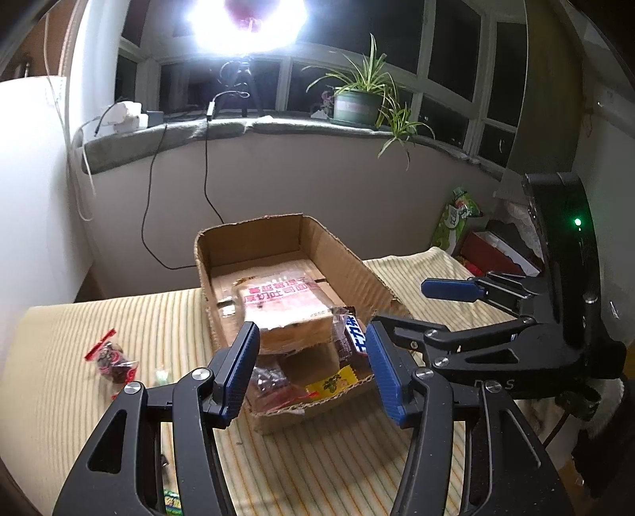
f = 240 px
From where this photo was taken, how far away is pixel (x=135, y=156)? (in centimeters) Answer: 39.6 cm.
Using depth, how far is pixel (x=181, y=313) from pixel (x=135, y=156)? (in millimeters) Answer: 403 mm.
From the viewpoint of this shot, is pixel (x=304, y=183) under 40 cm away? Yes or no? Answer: No.
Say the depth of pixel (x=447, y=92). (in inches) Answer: 48.5 in.
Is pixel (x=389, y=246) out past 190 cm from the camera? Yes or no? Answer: No.
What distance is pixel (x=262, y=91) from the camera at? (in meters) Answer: 1.025 m.
